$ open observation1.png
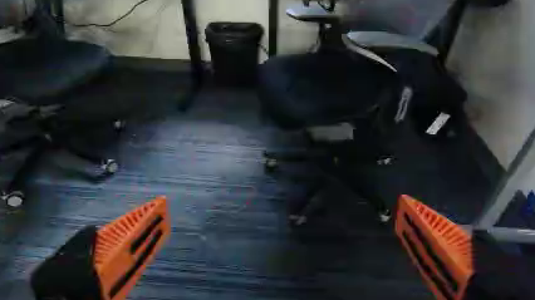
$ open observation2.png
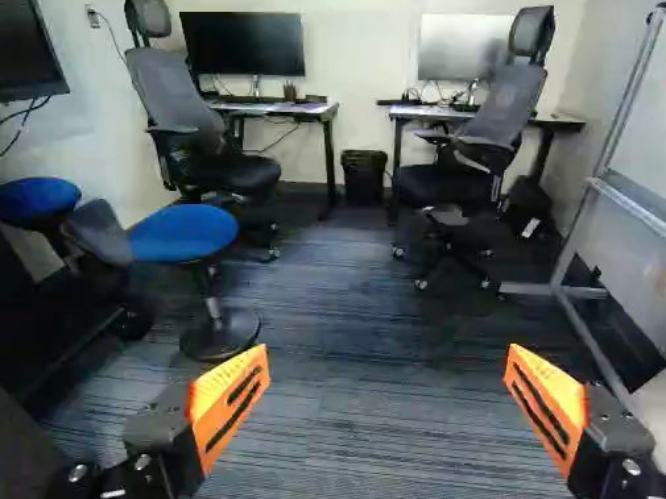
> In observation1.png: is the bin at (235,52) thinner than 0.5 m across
Yes.
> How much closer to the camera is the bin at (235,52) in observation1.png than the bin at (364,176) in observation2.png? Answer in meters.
0.55 m.
